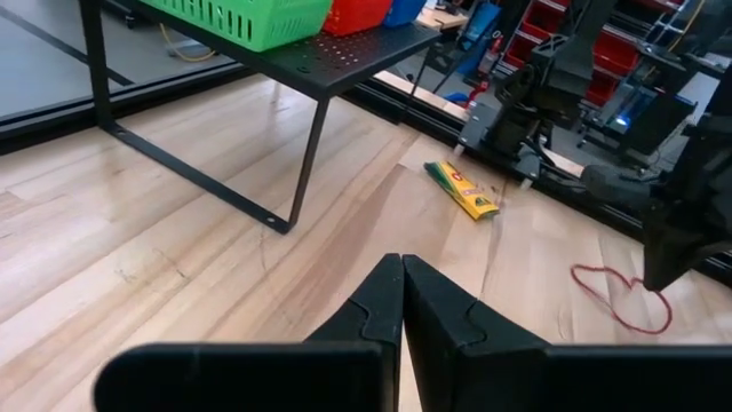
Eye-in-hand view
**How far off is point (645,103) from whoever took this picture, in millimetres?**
Around 3217 millimetres

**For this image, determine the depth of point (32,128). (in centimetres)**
Around 29.8 centimetres

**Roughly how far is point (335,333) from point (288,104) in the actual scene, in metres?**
Around 0.474 metres

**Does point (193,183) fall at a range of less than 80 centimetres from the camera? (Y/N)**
Y

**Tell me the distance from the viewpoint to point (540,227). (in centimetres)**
Around 46.1 centimetres

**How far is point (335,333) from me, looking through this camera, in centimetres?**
Around 6.2 centimetres

